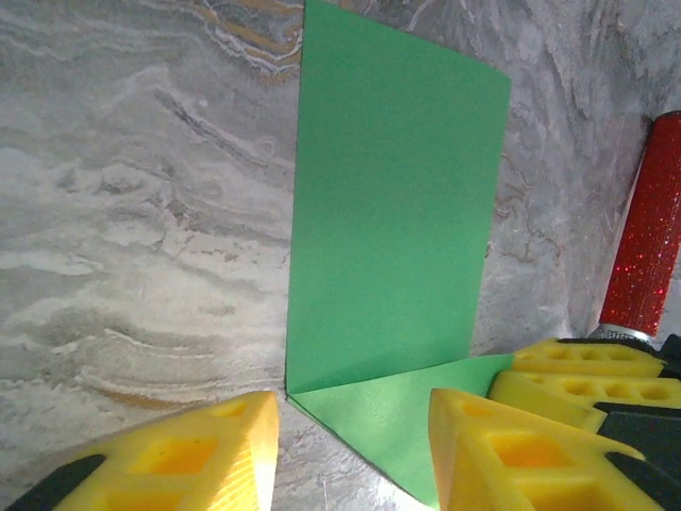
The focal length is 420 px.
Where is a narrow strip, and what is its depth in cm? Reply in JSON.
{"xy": [394, 203], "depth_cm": 13.0}
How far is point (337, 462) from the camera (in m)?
0.137
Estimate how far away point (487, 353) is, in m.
0.208
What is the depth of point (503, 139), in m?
0.173
